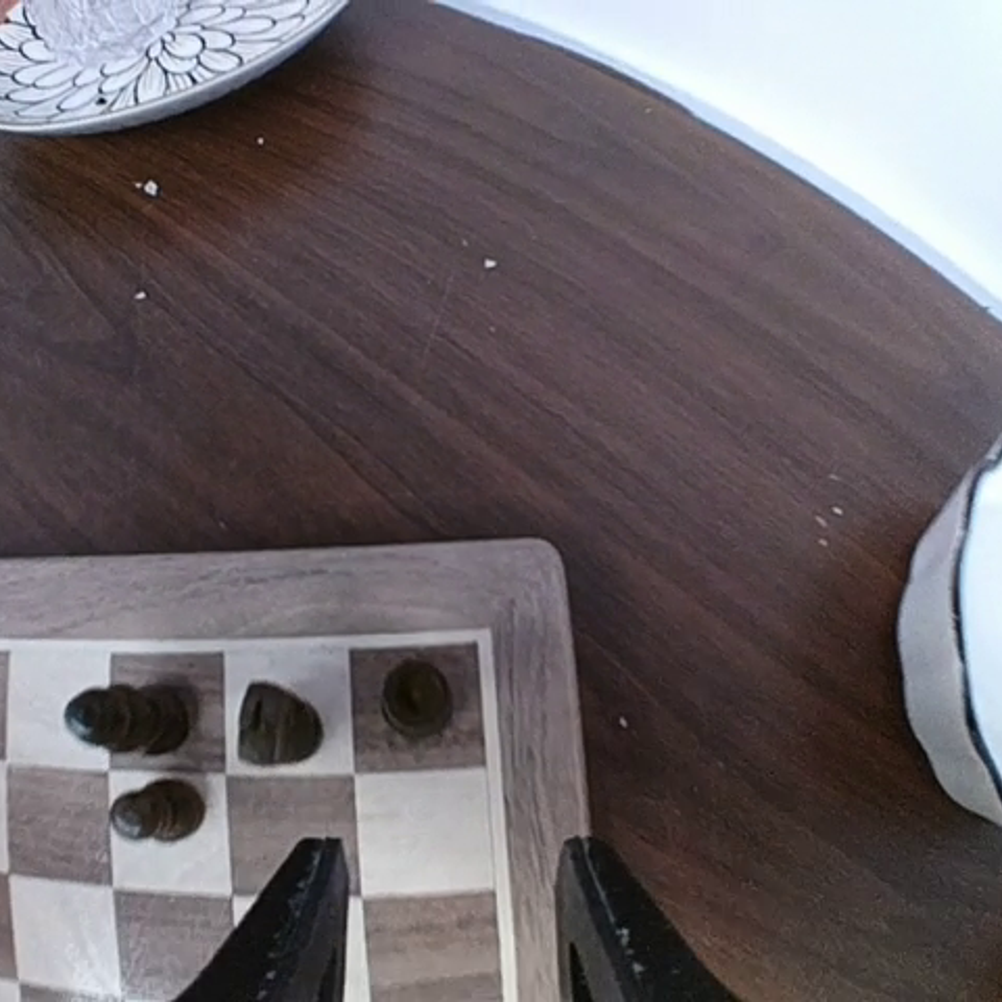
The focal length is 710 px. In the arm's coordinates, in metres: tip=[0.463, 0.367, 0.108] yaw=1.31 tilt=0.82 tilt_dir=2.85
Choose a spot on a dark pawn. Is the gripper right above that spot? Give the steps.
Dark pawn: at (278, 725)
Where the gripper would land: (443, 841)
Offset right in the picture ~ -0.030 m
Offset up in the picture ~ 0.025 m
Picture right, in the arm's axes = (cos(yaw), sin(yaw)) = (cos(1.31), sin(1.31)) = (0.258, 0.966)
Picture up, in the arm's axes = (-sin(yaw), cos(yaw)) = (-0.966, 0.258)
Move = offset right * picture right + offset up * picture up = -0.030 * (0.258, 0.966) + 0.025 * (-0.966, 0.258) = (-0.032, -0.023) m
New position = tip + move = (0.463, 0.367) + (-0.032, -0.023) = (0.431, 0.344) m
Length of the move = sqrt((-0.032)**2 + (-0.023)**2) = 0.039 m
Lined up (within 0.02 m)? 0.039 >= 0.02, so no
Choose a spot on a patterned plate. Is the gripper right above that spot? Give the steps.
Patterned plate: at (5, 82)
Where the gripper would land: (443, 841)
Offset right in the picture ~ -0.202 m
Offset up in the picture ~ 0.296 m
Picture right, in the arm's axes = (cos(yaw), sin(yaw)) = (cos(1.31), sin(1.31)) = (0.258, 0.966)
Picture up, in the arm's axes = (-sin(yaw), cos(yaw)) = (-0.966, 0.258)
Move = offset right * picture right + offset up * picture up = -0.202 * (0.258, 0.966) + 0.296 * (-0.966, 0.258) = (-0.338, -0.119) m
New position = tip + move = (0.463, 0.367) + (-0.338, -0.119) = (0.125, 0.248) m
Length of the move = sqrt((-0.338)**2 + (-0.119)**2) = 0.358 m
Lined up (within 0.02 m)? 0.358 >= 0.02, so no
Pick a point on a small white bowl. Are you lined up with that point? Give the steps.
Small white bowl: at (998, 614)
Where the gripper would land: (443, 841)
Offset right in the picture ~ 0.193 m
Offset up in the picture ~ 0.048 m
Picture right, in the arm's axes = (cos(yaw), sin(yaw)) = (cos(1.31), sin(1.31)) = (0.258, 0.966)
Picture up, in the arm's axes = (-sin(yaw), cos(yaw)) = (-0.966, 0.258)
Move = offset right * picture right + offset up * picture up = 0.193 * (0.258, 0.966) + 0.048 * (-0.966, 0.258) = (0.003, 0.199) m
New position = tip + move = (0.463, 0.367) + (0.003, 0.199) = (0.466, 0.566) m
Length of the move = sqrt(0.003**2 + 0.199**2) = 0.199 m
Lined up (within 0.02 m)? 0.199 >= 0.02, so no
